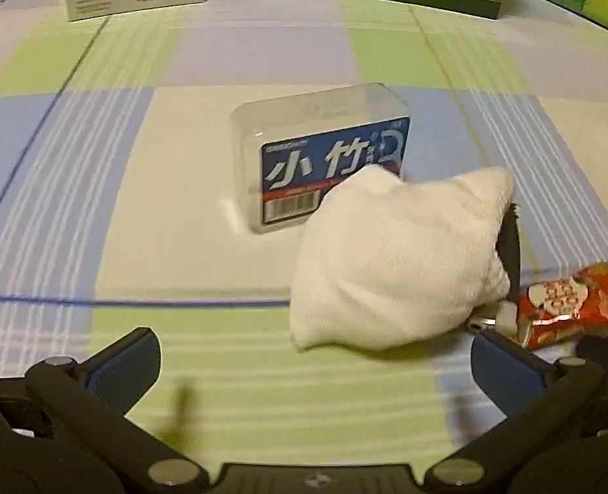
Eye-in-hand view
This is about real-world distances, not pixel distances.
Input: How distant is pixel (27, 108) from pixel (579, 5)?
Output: 615 millimetres
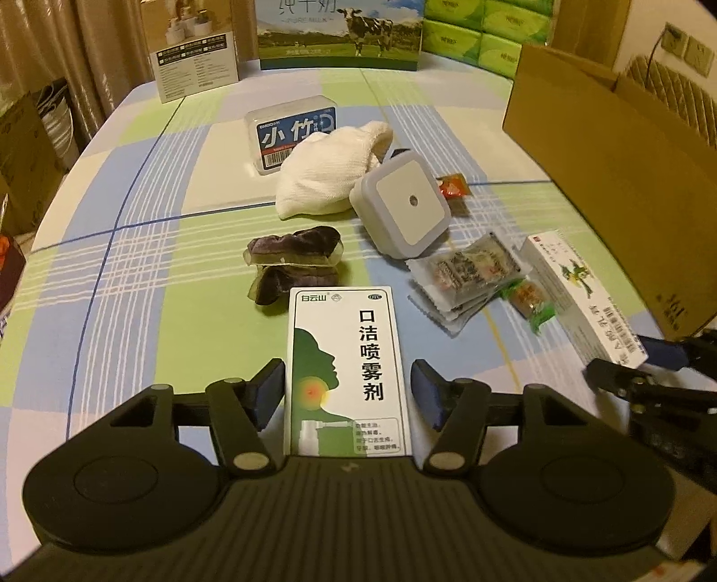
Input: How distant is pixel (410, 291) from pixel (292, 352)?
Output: 108 millimetres
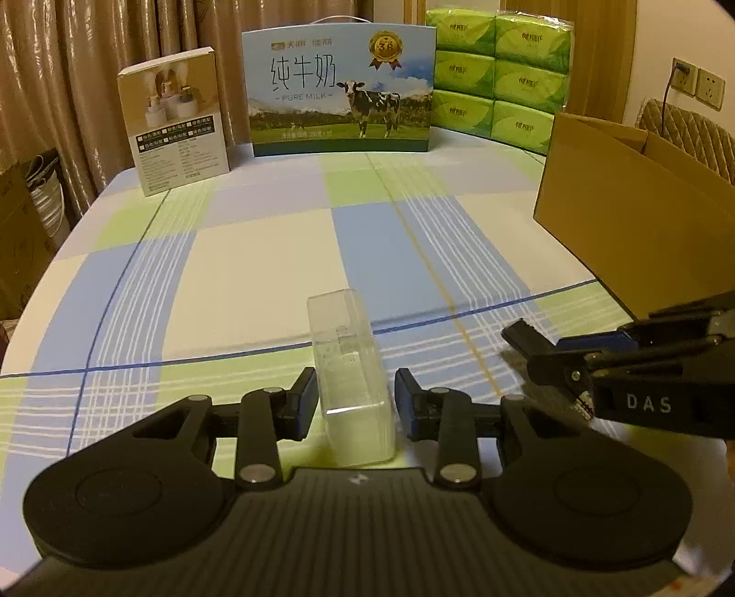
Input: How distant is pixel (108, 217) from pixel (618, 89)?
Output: 1183 millimetres
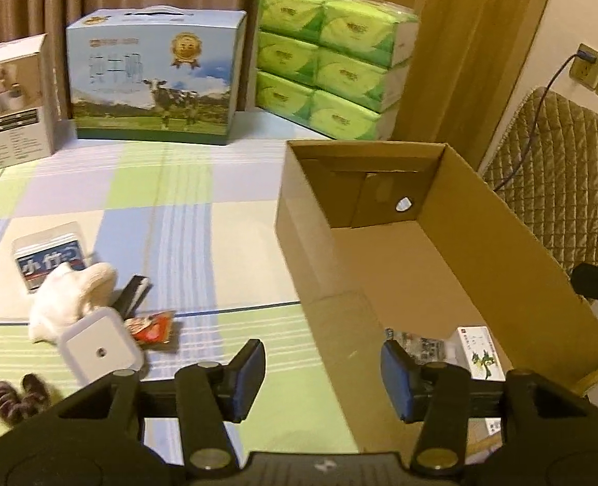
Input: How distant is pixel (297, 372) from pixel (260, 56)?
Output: 570 millimetres
